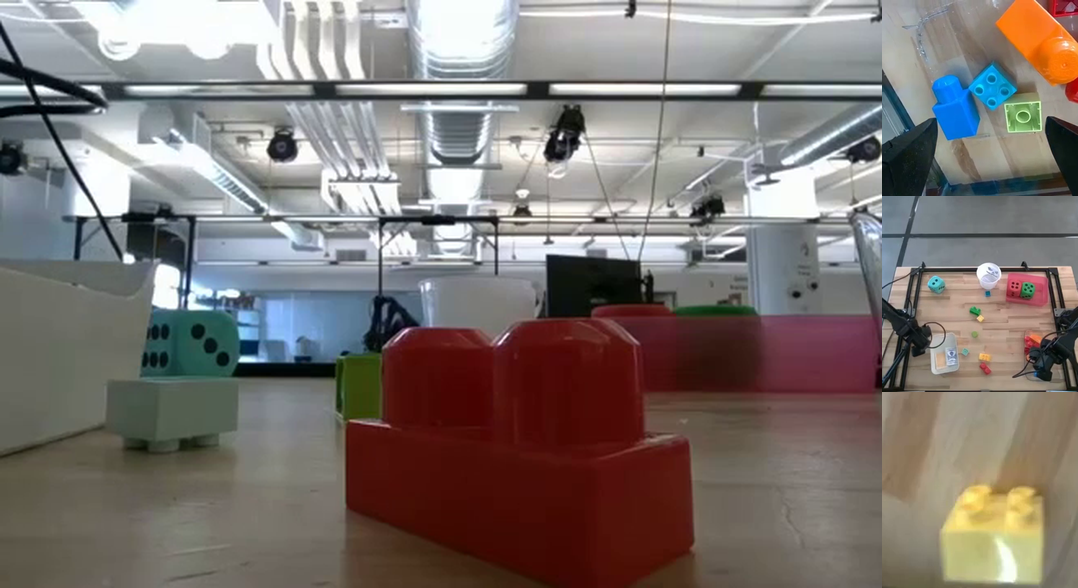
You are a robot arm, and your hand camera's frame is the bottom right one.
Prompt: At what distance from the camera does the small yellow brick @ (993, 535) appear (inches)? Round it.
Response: 5 in from the camera.

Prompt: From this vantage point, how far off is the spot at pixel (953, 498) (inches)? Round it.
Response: Approximately 6 in.

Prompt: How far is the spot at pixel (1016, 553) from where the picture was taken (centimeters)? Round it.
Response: Depth: 12 cm.

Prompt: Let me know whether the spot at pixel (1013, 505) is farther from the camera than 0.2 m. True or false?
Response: False

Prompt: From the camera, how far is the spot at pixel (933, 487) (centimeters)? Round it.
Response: Looks like 15 cm.

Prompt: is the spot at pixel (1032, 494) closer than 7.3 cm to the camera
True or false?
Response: False

